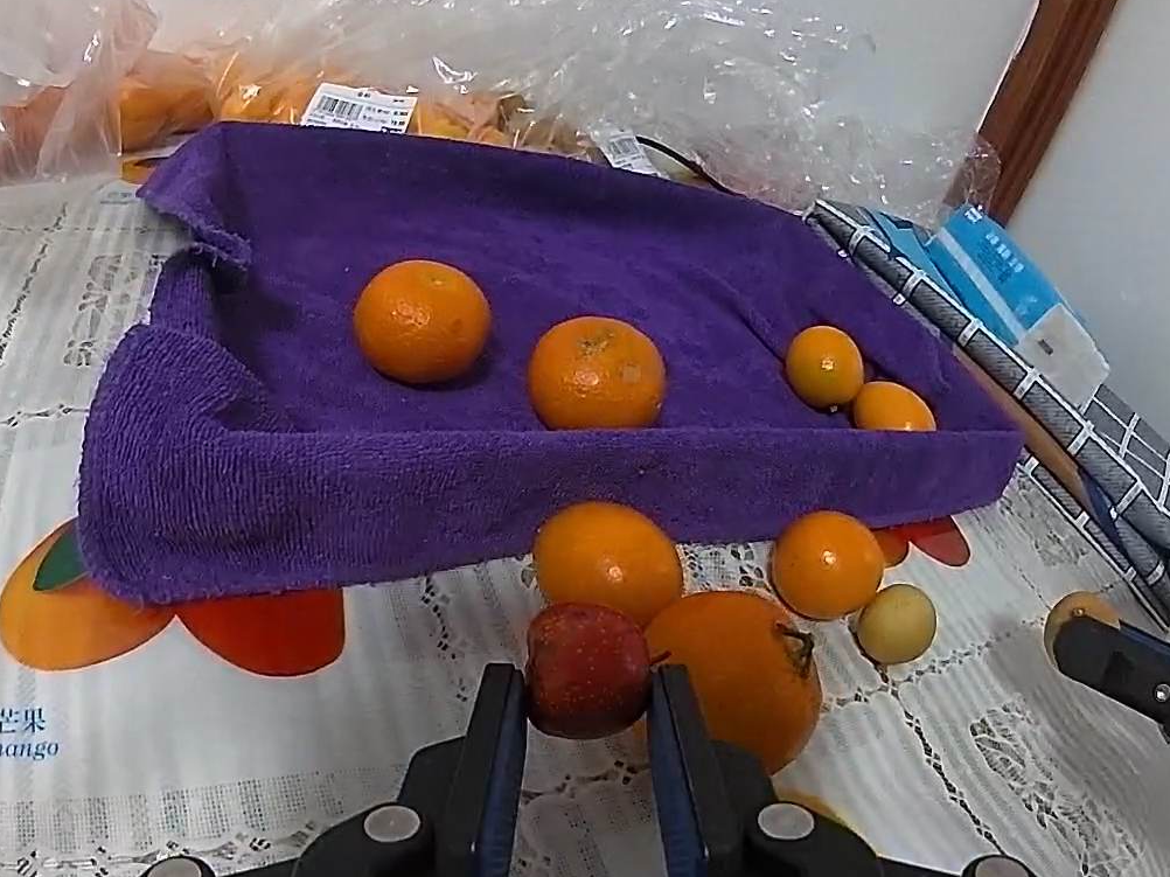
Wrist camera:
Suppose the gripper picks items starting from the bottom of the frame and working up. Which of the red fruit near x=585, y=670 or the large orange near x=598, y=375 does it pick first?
the red fruit
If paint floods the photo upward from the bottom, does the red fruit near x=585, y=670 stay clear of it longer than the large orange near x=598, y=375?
no
